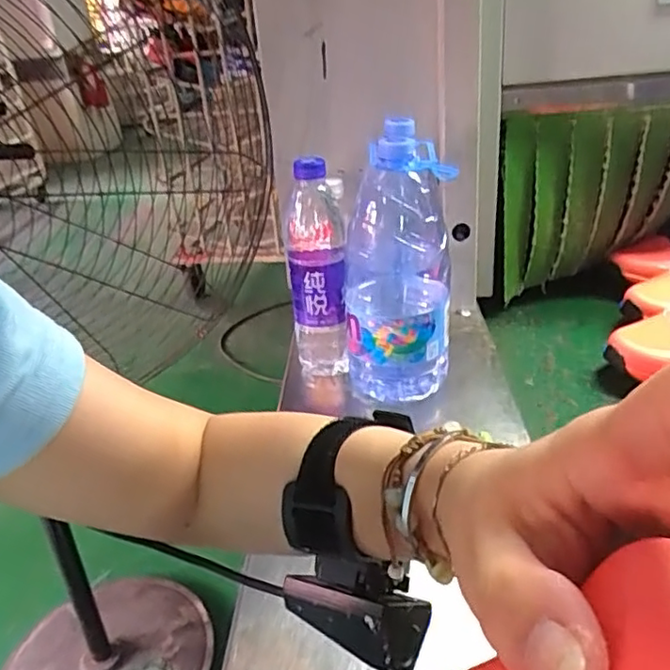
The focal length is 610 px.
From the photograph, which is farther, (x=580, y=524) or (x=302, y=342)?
(x=302, y=342)

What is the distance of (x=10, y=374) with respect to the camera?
24.1 centimetres

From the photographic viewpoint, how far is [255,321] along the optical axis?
7.793ft

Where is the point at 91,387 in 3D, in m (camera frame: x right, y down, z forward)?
(-0.110, 0.024, 0.278)

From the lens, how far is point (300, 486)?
27.1 centimetres

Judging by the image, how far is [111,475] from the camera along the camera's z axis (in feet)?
0.932

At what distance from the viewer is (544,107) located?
710mm

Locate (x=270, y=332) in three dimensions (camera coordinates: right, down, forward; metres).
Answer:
(-0.247, -0.009, 2.351)

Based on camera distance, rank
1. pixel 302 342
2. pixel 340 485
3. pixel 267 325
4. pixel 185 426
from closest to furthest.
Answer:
pixel 340 485, pixel 185 426, pixel 302 342, pixel 267 325

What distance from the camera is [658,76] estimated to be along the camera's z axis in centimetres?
67.6

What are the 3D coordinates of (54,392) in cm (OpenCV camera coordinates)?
(-11.6, 2.4, 25.2)

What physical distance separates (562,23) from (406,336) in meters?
0.788

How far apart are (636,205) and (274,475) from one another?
67.4 centimetres

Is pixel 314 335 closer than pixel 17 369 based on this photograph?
No

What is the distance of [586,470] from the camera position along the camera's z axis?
5.53 inches

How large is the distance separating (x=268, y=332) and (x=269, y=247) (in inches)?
13.09

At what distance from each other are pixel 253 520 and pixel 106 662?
3.390ft

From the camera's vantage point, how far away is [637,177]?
0.739 meters

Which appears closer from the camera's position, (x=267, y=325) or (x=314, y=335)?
(x=314, y=335)

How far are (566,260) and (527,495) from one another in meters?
0.710

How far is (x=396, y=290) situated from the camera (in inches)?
25.75

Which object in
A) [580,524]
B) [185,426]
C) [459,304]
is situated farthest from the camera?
[459,304]

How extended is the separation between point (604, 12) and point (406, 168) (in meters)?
0.665
